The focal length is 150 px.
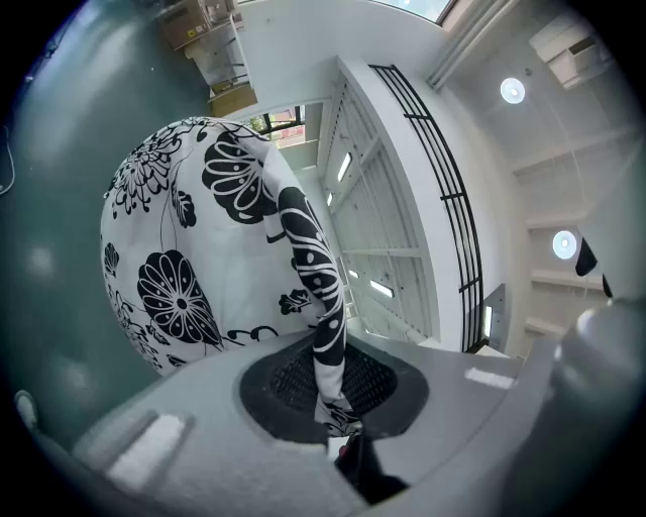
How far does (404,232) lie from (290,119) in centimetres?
392.9

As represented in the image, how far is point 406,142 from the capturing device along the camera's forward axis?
5.416 ft

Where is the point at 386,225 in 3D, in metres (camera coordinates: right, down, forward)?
(1.263, -0.629, 2.975)

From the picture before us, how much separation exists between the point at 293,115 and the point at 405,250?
413.8 centimetres

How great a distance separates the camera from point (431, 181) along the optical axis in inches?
67.06

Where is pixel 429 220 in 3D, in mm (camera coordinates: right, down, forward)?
(1353, -460, 1717)

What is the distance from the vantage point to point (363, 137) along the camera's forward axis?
2.798 metres

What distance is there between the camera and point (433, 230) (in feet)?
5.647

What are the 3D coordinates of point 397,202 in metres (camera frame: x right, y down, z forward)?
(1.258, -0.933, 2.417)

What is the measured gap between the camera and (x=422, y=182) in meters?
1.693

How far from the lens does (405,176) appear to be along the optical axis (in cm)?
172.0

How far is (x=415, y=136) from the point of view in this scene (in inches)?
65.57

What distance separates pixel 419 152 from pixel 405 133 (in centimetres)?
33.8

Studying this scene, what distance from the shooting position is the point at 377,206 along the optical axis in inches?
124.05

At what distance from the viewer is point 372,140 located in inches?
99.18
